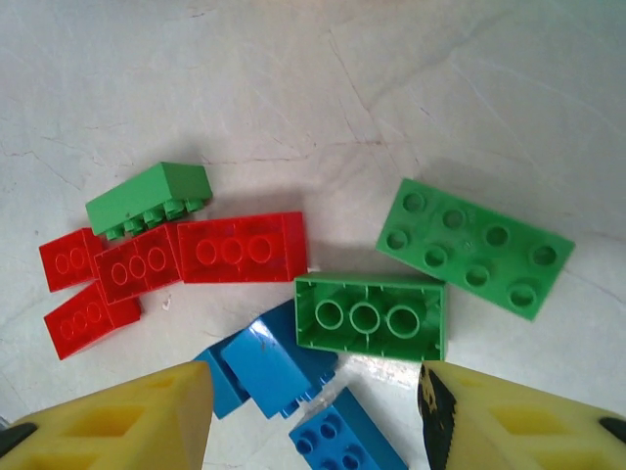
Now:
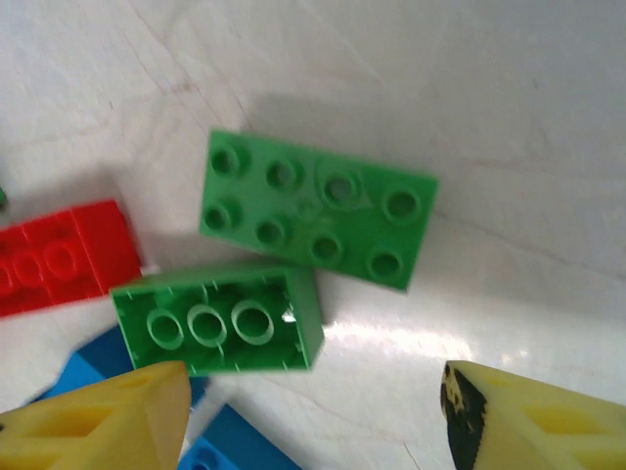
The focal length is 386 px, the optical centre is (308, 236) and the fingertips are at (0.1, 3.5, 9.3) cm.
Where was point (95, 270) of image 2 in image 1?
[287, 261]
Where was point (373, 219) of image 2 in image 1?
[519, 263]
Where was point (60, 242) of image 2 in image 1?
[264, 236]
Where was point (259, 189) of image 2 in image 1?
[435, 226]
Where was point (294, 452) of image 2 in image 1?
[396, 440]
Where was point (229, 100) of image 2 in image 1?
[409, 157]
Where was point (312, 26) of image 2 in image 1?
[487, 117]
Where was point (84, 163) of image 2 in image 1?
[281, 181]
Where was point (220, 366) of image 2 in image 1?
[364, 350]
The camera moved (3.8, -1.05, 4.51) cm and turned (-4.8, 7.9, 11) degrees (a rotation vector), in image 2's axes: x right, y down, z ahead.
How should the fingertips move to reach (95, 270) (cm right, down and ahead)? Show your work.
In image 1: (287, 261)
Lens distortion: small
Corrected for the turn = (287, 261) rotated by (4.8, -7.9, -11) degrees = (235, 238)
Disparity in x = 235 - 95 = 140 px
Pixels from centre = 235 - 308 = -73 px
Depth = (focal length · move right - pixels from centre · move ahead) / disparity = (386 · 3.8 - (-73) · 4.51) / 140 = (1466.8 - (-329.23)) / 140 = 1796.03 / 140 = 12.8 cm
Right of the camera = (x - centre x) · depth / focal length = (95 - 308) · 12.8 / 386 = -7.1 cm
Down from the camera = (y - centre y) · depth / focal length = (270 - 236) · 12.8 / 386 = 1.1 cm
From the fingertips = (right, down, depth) - fingertips = (-7.1, 1.1, 12.8) - (0.1, 3.5, 9.3) = (-7.2, -2.4, 3.5) cm
Between the fingers? no
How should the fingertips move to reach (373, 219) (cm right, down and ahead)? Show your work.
In image 1: (519, 263)
Lens distortion: small
Corrected for the turn = (519, 263) rotated by (4.8, -7.9, -11) degrees = (453, 197)
Disparity in x = 453 - 373 = 80 px
Pixels from centre = 453 - 308 = 145 px
Depth = (focal length · move right - pixels from centre · move ahead) / disparity = (386 · 3.8 - 145 · 4.51) / 80 = (1466.8 - 653.95) / 80 = 812.85 / 80 = 10.2 cm
Right of the camera = (x - centre x) · depth / focal length = (373 - 308) · 10.2 / 386 = 1.7 cm
Down from the camera = (y - centre y) · depth / focal length = (219 - 236) · 10.2 / 386 = -0.4 cm
From the fingertips = (right, down, depth) - fingertips = (1.7, -0.4, 10.2) - (0.1, 3.5, 9.3) = (1.6, -3.9, 0.9) cm
Between the fingers? no
